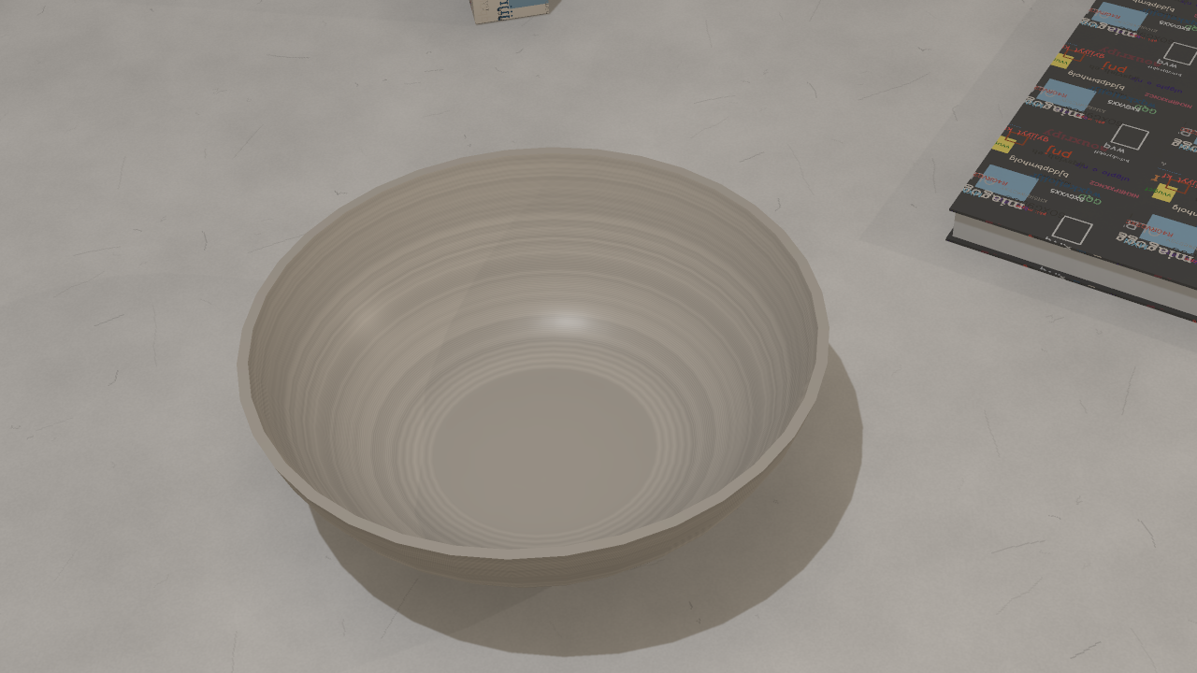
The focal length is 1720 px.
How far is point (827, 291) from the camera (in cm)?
54.9
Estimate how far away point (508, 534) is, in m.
0.48
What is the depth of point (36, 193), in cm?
60.4
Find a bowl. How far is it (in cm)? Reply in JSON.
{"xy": [534, 364], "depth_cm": 52.5}
